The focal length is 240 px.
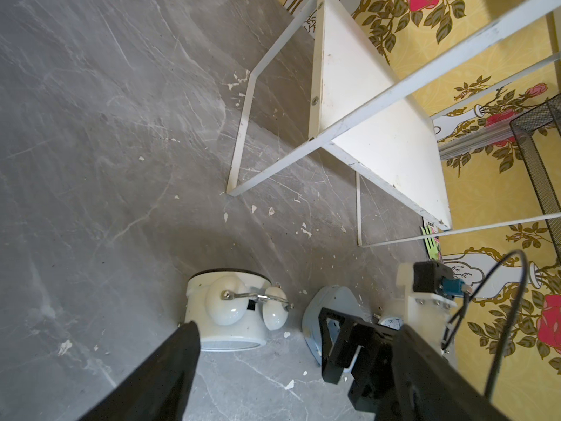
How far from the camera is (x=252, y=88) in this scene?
1.220 ft

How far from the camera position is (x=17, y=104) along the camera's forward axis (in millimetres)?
202

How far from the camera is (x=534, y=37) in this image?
0.511 m

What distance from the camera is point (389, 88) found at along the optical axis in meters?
0.137

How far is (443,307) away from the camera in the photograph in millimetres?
209

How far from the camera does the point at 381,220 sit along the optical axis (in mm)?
538

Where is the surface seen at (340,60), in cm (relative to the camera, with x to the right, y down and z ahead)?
(6.2, -14.4, 23.3)

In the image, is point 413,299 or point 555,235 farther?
point 555,235

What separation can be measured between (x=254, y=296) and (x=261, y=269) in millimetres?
114

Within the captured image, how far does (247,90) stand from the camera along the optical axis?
36.5 centimetres

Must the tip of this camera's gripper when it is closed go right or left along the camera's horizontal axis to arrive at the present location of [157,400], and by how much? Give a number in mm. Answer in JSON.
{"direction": "left", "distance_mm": 43}

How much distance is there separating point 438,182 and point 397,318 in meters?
0.221

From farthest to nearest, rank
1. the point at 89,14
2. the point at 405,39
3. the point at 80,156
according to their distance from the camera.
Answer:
the point at 405,39 > the point at 89,14 > the point at 80,156

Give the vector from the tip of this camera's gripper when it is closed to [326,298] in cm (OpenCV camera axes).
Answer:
(6.2, 6.9, 24.0)

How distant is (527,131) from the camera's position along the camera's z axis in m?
0.685

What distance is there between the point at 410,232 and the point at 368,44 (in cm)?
47.9

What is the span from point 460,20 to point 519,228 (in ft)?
1.825

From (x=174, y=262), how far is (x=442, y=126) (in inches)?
35.88

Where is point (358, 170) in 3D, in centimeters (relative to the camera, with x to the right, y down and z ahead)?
(7.6, -3.7, 22.3)

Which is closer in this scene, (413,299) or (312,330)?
(413,299)

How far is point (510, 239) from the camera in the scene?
2.168 ft

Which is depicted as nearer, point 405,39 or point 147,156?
point 147,156

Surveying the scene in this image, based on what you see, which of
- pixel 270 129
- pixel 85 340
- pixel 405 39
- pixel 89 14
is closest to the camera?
pixel 85 340

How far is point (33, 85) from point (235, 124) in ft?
0.646

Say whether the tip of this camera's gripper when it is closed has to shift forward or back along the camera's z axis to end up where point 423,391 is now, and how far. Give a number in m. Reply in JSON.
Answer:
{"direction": "back", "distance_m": 0.018}

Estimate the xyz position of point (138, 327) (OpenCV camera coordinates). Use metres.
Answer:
(-0.127, 0.097, 0.219)

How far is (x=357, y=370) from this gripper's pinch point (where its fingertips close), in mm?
163
